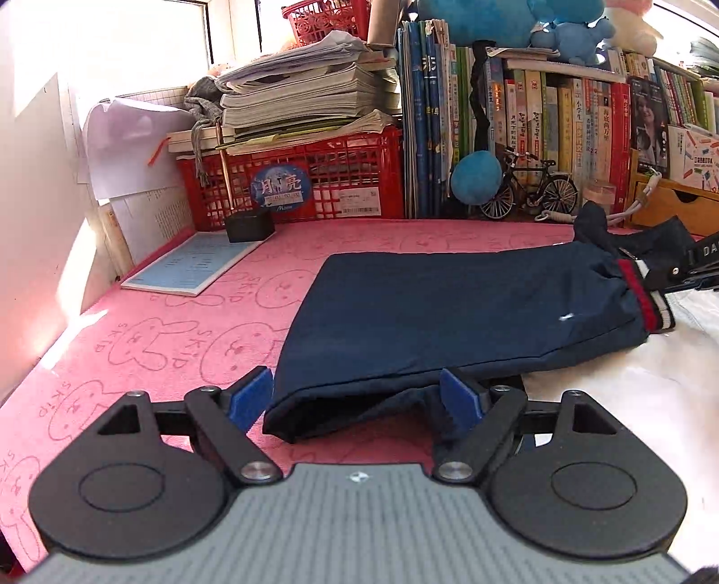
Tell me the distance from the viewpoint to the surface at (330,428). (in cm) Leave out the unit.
17.0
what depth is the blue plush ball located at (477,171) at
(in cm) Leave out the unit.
39.8
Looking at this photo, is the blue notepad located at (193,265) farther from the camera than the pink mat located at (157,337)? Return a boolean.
true
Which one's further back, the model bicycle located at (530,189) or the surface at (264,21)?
surface at (264,21)
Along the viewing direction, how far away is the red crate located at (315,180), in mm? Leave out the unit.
468
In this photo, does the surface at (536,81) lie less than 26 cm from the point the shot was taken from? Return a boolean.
false
